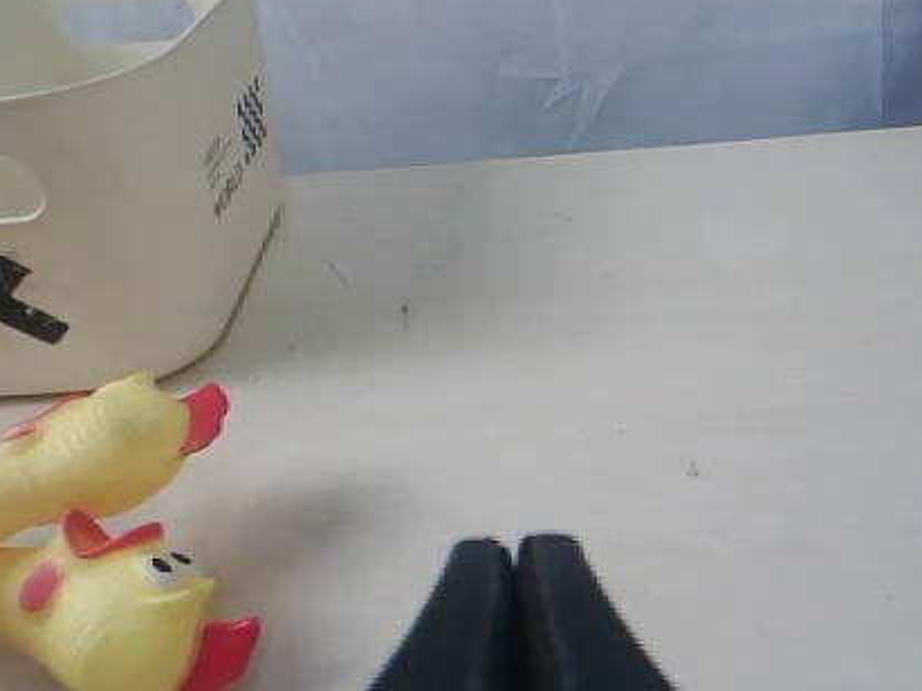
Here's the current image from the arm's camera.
[INFO] the chicken at pixel (102, 452) sideways correction: 0.13 m to the left
[INFO] the chicken at pixel (102, 452) distance along gripper axis: 0.22 m
